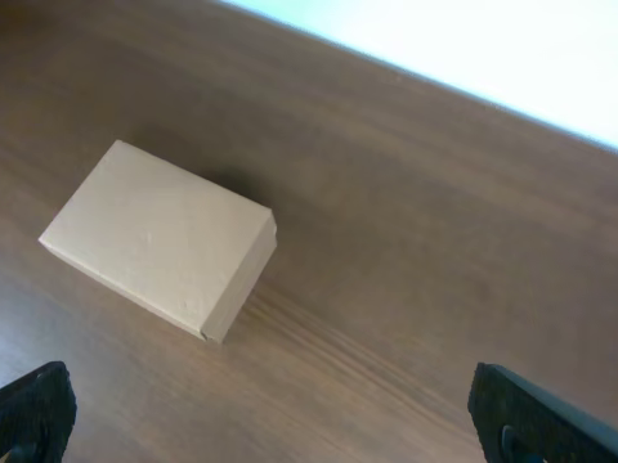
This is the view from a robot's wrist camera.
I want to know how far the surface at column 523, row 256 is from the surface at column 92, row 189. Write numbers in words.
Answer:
forty-nine centimetres
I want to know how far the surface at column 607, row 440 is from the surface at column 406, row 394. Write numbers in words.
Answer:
forty-one centimetres
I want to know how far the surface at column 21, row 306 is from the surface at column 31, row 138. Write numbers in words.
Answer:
twenty-five centimetres
